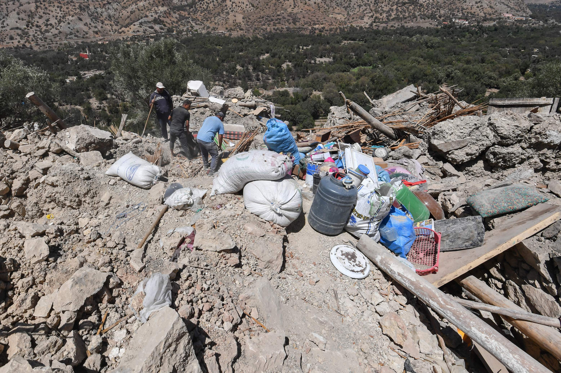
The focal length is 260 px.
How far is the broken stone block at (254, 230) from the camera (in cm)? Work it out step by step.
Opposite edges: (243, 226), (265, 233)
True size ≈ 30.3 cm
Apparent size = √((265 - 243)² + (233 - 226)²) = 23 px
Depth = focal length · true size / apparent size = 260 · 30.3 / 23 = 342.5 cm
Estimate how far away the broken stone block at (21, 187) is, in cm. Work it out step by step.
Opposite edges: (20, 176), (20, 196)
True size ≈ 32.5 cm
Apparent size = 196 - 176 = 20 px
Depth = focal length · true size / apparent size = 260 · 32.5 / 20 = 422.5 cm
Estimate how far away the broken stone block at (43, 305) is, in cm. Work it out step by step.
Opposite edges: (55, 290), (44, 317)
True size ≈ 24.5 cm
Apparent size = √((55 - 44)² + (317 - 290)²) = 29 px
Depth = focal length · true size / apparent size = 260 · 24.5 / 29 = 219.7 cm
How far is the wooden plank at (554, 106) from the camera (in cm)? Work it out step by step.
Opposite edges: (557, 97), (551, 115)
True size ≈ 37.9 cm
Apparent size = √((557 - 551)² + (115 - 97)²) = 19 px
Depth = focal length · true size / apparent size = 260 · 37.9 / 19 = 518.6 cm
